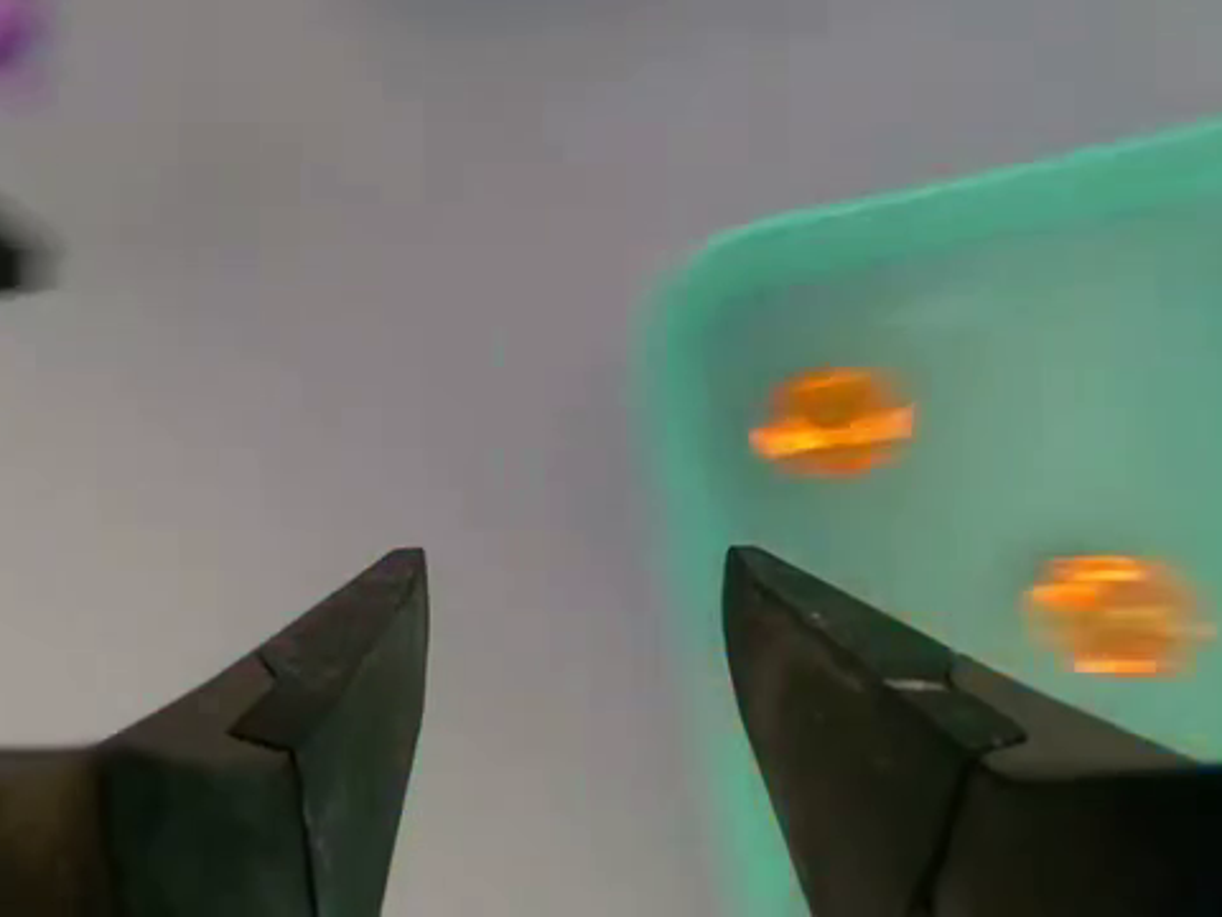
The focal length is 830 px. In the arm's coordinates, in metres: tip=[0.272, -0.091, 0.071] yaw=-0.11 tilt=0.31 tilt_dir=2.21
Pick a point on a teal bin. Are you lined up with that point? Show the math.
Teal bin: pixel (1078, 291)
Spot straight below the gripper: (623, 499)
Gap right in the picture ~ 0.086 m
Gap up in the picture ~ 0.044 m
Picture right, in the arm's axes = (cos(yaw), sin(yaw)) = (cos(-0.11), sin(-0.11)) = (0.994, -0.110)
Picture up, in the arm's axes = (-sin(yaw), cos(yaw)) = (0.110, 0.994)
Move = gap right * picture right + gap up * picture up = 0.086 * (0.994, -0.110) + 0.044 * (0.110, 0.994) = (0.090, 0.034) m
Target = tip + move = (0.272, -0.091) + (0.090, 0.034) = (0.362, -0.057) m
Length of the move = sqrt(0.090**2 + 0.034**2) = 0.096 m
Lined up (within 0.02 m)? 0.096 >= 0.02, so no
